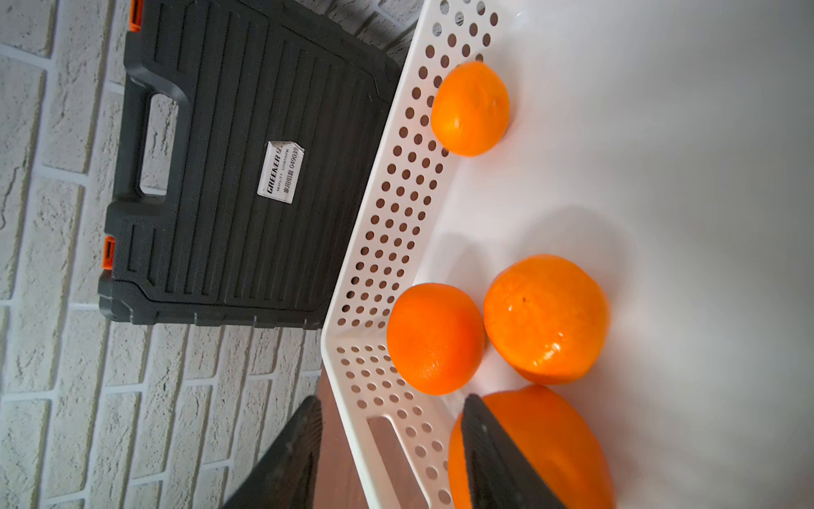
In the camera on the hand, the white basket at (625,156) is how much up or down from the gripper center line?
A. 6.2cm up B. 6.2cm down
A. 6.2cm up
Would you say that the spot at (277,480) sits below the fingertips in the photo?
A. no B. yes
B. yes
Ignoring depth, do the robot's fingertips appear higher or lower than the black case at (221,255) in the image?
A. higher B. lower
B. lower
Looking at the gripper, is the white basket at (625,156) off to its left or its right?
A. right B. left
A. right
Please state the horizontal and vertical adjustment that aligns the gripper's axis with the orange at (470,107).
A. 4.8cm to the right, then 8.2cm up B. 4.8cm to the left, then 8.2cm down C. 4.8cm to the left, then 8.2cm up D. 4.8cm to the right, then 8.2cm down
A. 4.8cm to the right, then 8.2cm up
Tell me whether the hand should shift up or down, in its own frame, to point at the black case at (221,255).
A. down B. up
A. down
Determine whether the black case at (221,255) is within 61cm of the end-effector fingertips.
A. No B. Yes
B. Yes
